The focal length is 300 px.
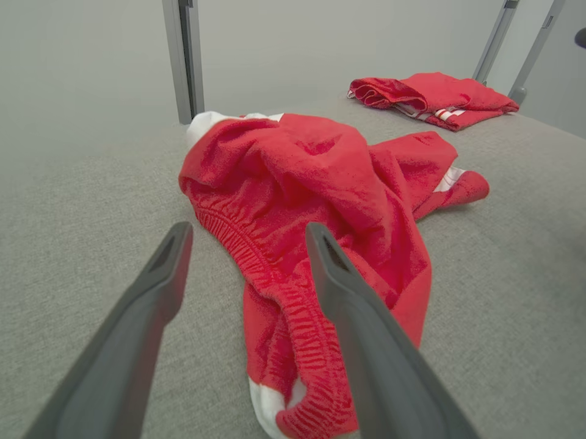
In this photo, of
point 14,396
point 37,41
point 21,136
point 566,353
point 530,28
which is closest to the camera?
point 14,396

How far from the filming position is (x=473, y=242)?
247 mm

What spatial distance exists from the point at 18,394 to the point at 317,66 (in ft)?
2.752

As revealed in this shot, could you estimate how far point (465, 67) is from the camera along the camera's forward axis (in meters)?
1.108

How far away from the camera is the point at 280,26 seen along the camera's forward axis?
0.666 metres

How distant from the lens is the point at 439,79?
18.90 inches

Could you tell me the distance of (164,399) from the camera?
0.141 metres

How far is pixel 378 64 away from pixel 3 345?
0.994m

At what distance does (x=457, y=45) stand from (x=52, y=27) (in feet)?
3.696

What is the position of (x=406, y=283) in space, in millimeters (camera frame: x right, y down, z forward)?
(60, 35, 171)

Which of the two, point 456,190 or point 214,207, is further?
point 456,190

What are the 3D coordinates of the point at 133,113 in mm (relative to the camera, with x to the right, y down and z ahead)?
(-337, -226, 596)

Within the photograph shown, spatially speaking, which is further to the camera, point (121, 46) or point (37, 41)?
point (121, 46)

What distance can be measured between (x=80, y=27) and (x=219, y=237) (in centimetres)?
53.4

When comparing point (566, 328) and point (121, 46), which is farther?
point (121, 46)

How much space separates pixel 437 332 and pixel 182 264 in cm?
16.6

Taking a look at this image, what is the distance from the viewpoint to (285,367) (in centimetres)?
13.7

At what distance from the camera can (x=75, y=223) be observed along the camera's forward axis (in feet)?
0.703

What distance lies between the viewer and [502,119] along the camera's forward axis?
46.0 cm

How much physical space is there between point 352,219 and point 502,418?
0.406 ft

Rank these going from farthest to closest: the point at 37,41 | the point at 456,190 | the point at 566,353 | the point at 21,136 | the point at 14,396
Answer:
the point at 21,136 → the point at 37,41 → the point at 456,190 → the point at 566,353 → the point at 14,396

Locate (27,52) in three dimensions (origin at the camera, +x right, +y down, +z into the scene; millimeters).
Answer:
(-448, -285, 439)

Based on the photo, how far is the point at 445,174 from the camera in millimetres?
254
